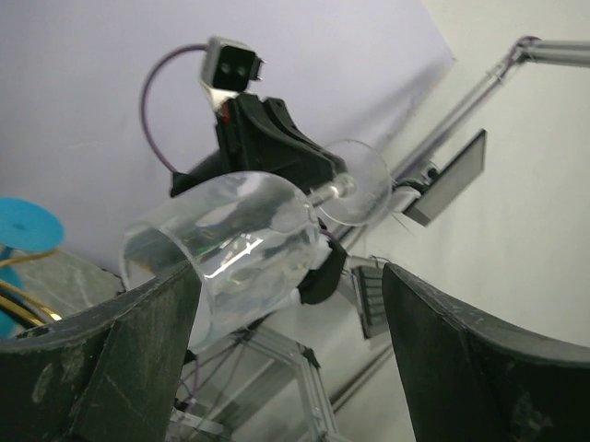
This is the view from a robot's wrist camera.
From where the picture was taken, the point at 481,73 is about 904 mm away.
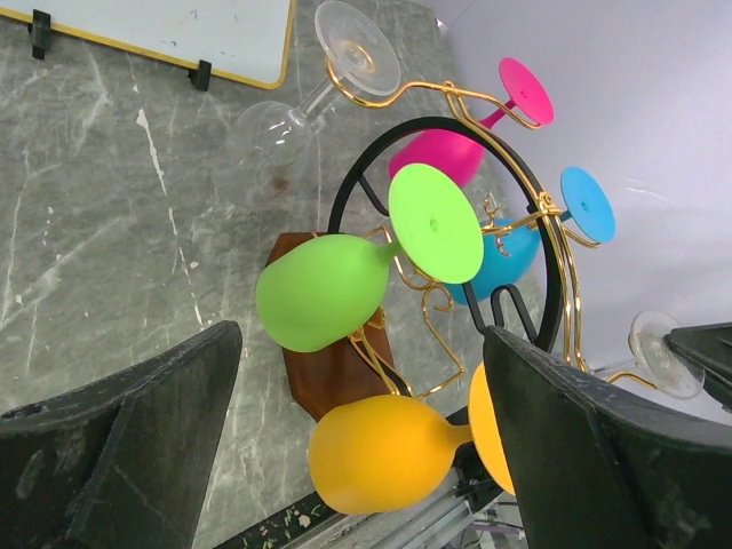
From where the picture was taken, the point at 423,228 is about 252 mm away.
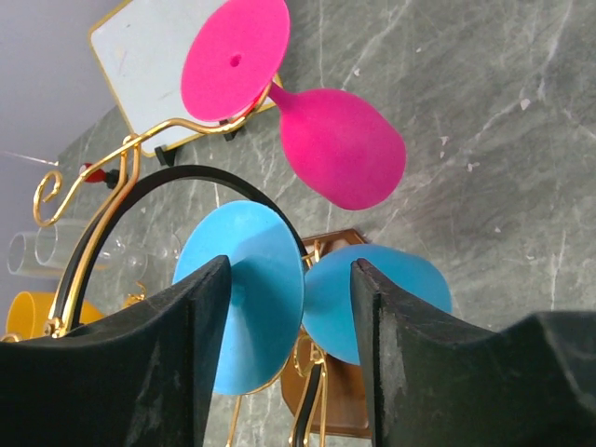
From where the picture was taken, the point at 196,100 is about 196 mm away.
